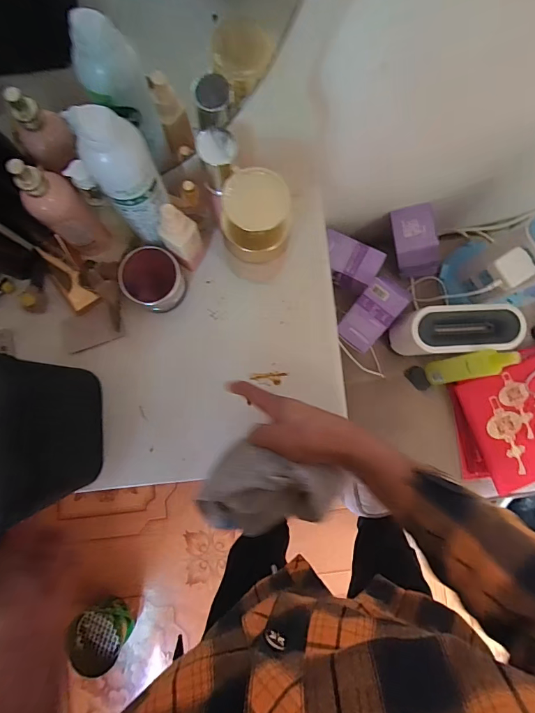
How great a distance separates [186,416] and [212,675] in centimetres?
33.9

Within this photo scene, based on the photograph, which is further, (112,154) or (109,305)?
(109,305)

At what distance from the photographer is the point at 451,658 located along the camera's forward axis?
20.0 cm

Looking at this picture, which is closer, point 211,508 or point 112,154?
point 112,154

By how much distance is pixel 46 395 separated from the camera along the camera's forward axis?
471 mm

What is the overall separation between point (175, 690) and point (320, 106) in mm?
511

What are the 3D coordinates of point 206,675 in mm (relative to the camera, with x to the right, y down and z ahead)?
(-36, 186, 232)

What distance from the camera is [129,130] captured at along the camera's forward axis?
1.141 ft

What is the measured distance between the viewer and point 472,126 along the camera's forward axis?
0.84 meters

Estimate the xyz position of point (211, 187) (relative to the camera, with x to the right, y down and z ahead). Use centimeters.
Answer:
(-6.4, -19.0, 44.7)

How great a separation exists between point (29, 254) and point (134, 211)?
233mm

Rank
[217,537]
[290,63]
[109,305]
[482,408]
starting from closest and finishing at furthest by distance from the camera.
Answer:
[290,63] → [109,305] → [482,408] → [217,537]

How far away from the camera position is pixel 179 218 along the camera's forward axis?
1.461ft

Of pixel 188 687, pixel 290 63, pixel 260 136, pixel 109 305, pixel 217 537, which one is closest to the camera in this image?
pixel 188 687

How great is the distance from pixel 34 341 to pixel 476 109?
3.088 feet

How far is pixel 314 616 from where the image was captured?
0.861 feet

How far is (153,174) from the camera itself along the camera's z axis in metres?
0.40

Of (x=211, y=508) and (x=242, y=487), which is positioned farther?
(x=211, y=508)

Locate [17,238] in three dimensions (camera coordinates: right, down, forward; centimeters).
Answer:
(-32.7, -15.4, 52.0)

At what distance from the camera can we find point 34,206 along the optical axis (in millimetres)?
441

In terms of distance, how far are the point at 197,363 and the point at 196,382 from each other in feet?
0.09

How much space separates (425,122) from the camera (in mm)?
848

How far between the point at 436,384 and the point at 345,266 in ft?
1.01
